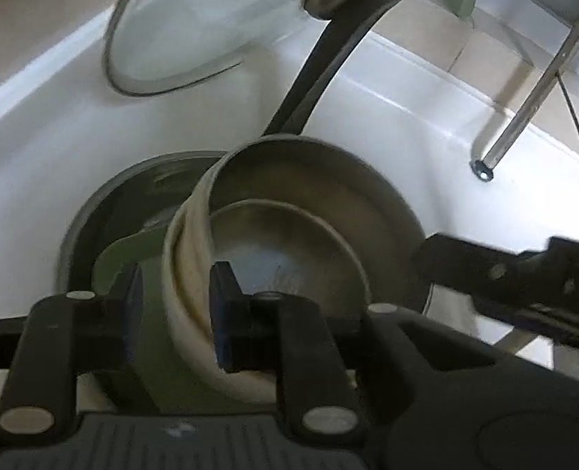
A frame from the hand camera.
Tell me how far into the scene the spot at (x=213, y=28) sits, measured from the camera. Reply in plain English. The camera sees the spot at (x=213, y=28) at a depth of 335 millimetres.
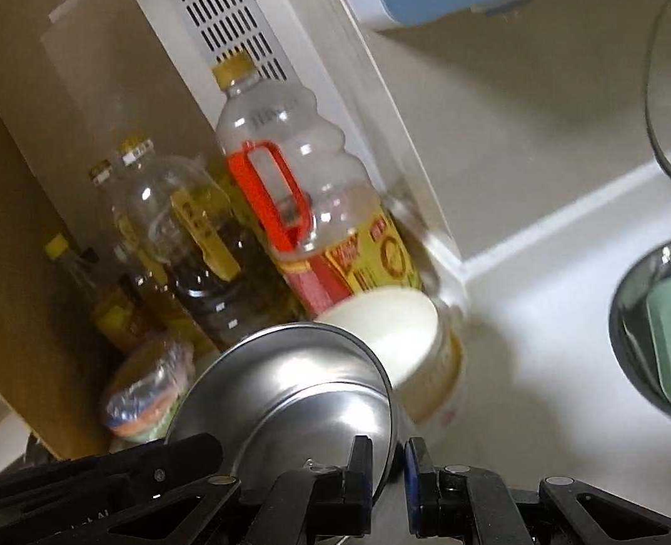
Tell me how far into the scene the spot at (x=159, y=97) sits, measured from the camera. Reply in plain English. The camera sees the spot at (x=159, y=97) at a depth of 584 millimetres.
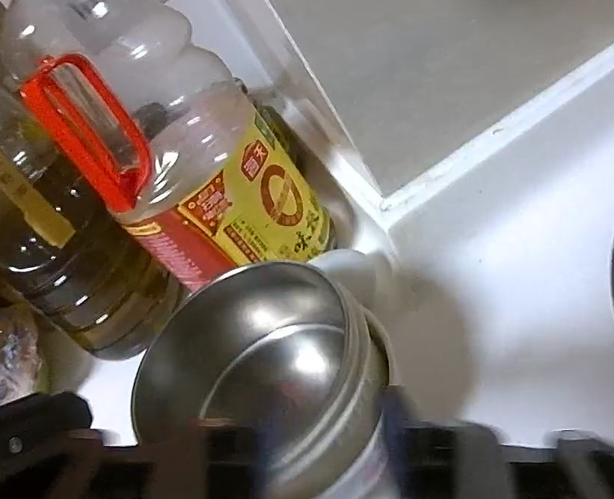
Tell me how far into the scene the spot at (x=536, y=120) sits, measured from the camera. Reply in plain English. The camera sees the spot at (x=536, y=120) at a depth of 305 millimetres.
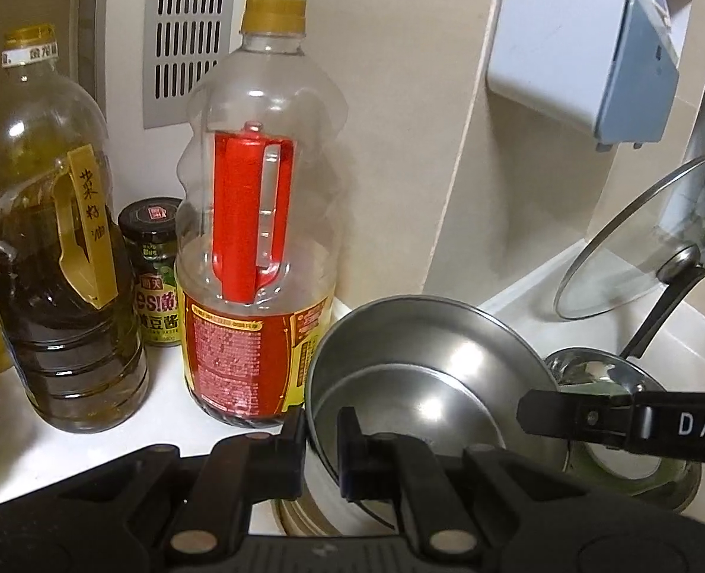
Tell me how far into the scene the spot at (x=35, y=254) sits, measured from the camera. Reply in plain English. The camera sees the spot at (x=35, y=254) at a depth of 212 millimetres.
